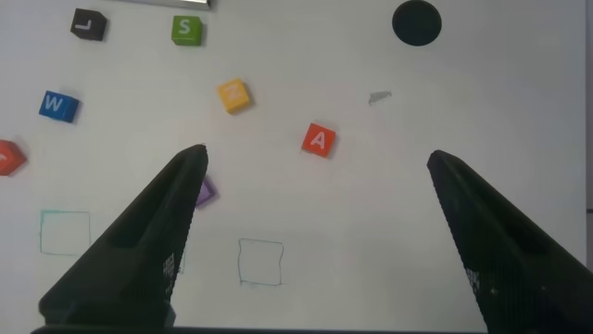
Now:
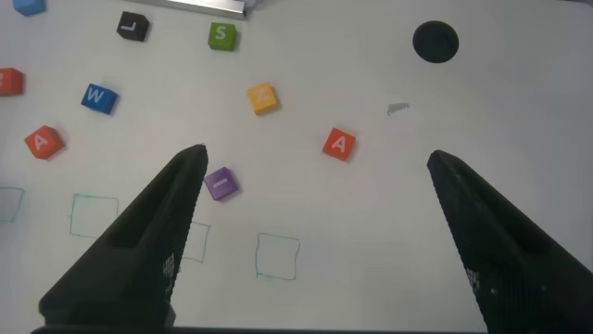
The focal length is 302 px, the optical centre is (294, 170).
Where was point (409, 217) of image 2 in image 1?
[395, 212]
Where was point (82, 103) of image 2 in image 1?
[41, 112]
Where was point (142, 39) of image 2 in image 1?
[100, 38]
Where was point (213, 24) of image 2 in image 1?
[176, 18]
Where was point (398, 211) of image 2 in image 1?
[384, 207]
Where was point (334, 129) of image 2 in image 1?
[312, 124]
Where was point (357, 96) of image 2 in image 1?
[335, 86]
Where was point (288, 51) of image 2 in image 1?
[259, 42]
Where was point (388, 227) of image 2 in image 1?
[374, 224]
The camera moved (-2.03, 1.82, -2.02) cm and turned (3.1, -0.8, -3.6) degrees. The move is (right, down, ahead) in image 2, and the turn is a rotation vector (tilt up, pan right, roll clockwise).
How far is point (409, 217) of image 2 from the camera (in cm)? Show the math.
In image 1: (395, 212)
Lens distortion: small
Without the rotation = (395, 212) rotated by (-3.1, 0.8, 3.6) degrees = (397, 236)
Shift in y = 236 - 217 = 19 px
Pixels from centre = 236 - 170 = 66 px
Depth = (focal length * move down - pixels from centre * move ahead) / shift = (302 * 1.82 - 66 * (-2.02)) / 19 = (549.64 - (-133.32)) / 19 = 682.96 / 19 = 35.9 cm
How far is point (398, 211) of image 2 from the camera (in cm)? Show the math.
In image 1: (384, 207)
Lens distortion: small
Without the rotation = (384, 207) rotated by (-3.1, 0.8, 3.6) degrees = (386, 230)
Shift in y = 230 - 211 = 19 px
Pixels from centre = 230 - 170 = 60 px
Depth = (focal length * move down - pixels from centre * move ahead) / shift = (302 * 1.82 - 60 * (-2.02)) / 19 = (549.64 - (-121.2)) / 19 = 670.84 / 19 = 35.3 cm
